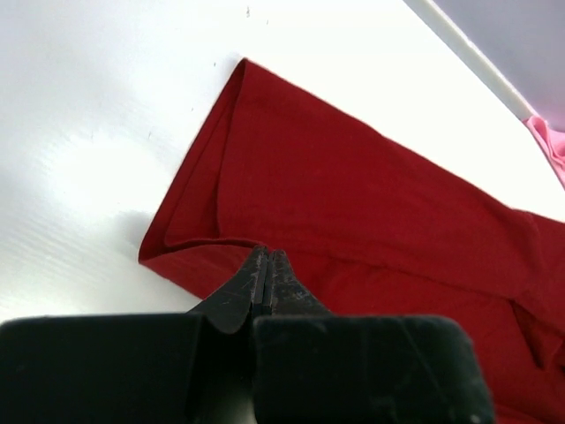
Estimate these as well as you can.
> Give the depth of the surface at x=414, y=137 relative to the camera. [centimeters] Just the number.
37.8
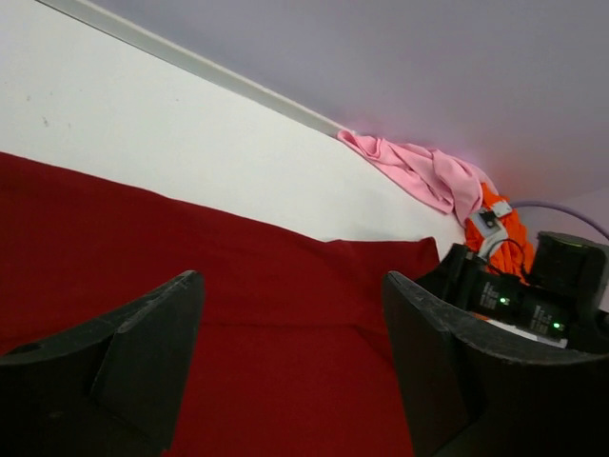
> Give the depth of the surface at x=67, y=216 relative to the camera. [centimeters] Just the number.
33.7
